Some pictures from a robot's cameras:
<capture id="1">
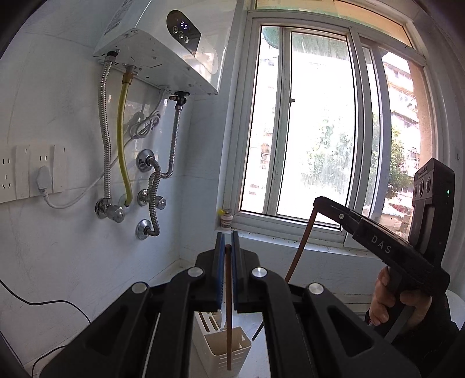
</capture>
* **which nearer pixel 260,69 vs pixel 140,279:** Pixel 140,279.
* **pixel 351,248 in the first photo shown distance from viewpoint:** 0.56 m.
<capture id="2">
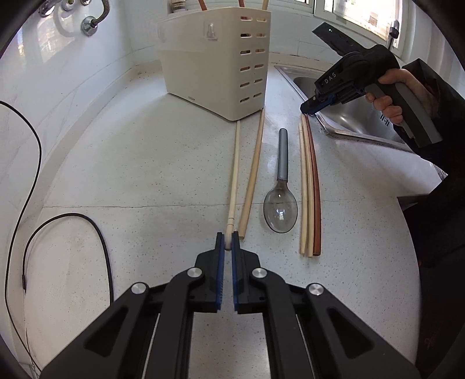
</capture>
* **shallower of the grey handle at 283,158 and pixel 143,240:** Pixel 143,240.
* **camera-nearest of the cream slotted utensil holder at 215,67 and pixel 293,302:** Pixel 293,302.
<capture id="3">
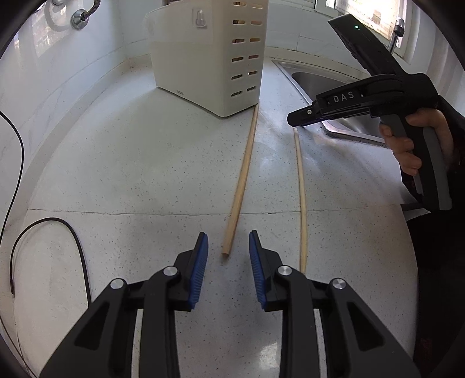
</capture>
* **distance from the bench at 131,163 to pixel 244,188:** 0.13 m.
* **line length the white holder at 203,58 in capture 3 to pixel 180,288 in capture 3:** 0.22 m.
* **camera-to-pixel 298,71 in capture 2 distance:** 0.44 m.
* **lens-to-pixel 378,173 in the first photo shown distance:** 0.52 m.
